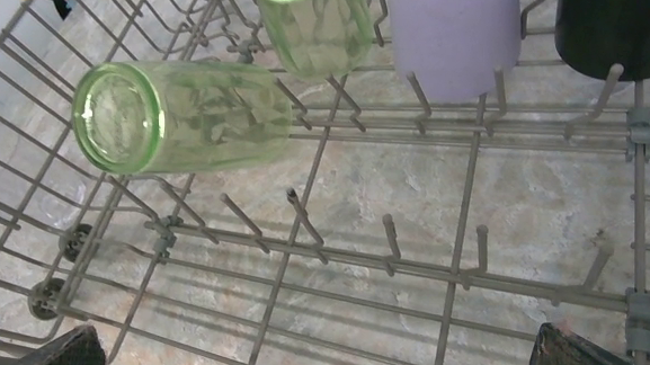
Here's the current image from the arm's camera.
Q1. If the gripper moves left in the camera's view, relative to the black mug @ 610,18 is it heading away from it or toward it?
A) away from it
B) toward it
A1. A)

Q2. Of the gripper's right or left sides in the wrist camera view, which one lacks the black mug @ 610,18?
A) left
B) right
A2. A)

